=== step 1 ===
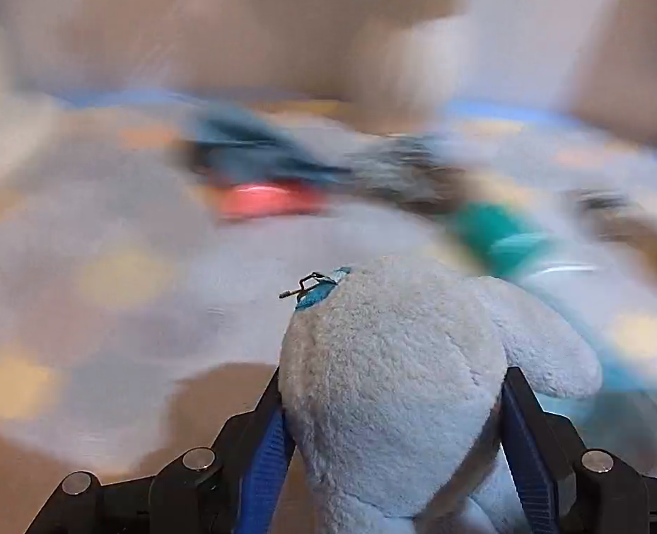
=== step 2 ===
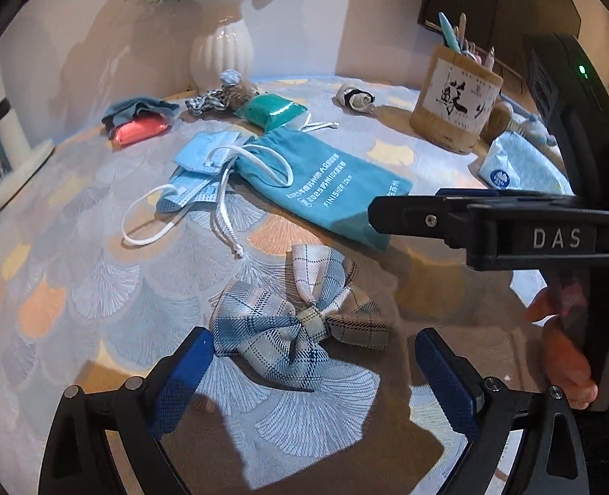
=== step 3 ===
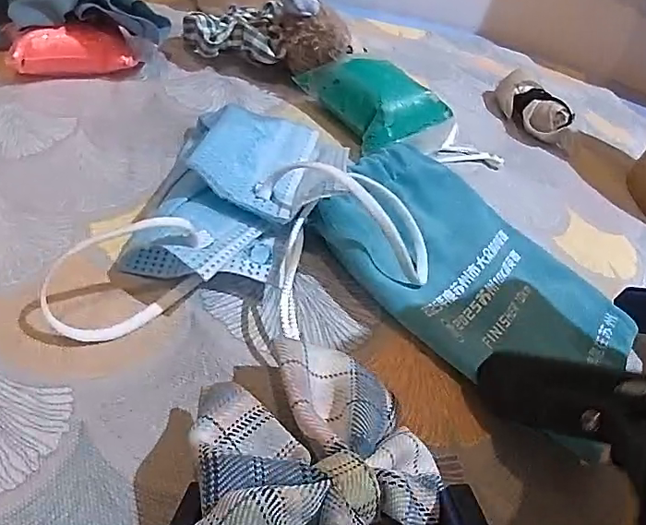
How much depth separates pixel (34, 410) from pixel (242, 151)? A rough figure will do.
about 0.06 meters
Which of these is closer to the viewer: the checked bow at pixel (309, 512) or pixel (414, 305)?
the checked bow at pixel (309, 512)
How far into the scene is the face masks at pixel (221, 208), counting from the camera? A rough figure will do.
about 0.17 meters
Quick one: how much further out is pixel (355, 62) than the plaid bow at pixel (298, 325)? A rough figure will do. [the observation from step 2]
about 0.30 meters
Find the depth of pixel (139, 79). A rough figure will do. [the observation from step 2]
about 0.28 meters
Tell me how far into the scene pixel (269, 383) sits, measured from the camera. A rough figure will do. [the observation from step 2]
about 0.10 meters
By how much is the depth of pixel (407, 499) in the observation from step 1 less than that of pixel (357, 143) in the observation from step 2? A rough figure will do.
0.13 meters
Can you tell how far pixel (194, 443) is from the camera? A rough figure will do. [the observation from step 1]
about 0.17 meters
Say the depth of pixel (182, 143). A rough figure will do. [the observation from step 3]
about 0.22 meters
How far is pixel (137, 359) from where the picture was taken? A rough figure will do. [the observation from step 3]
about 0.14 meters
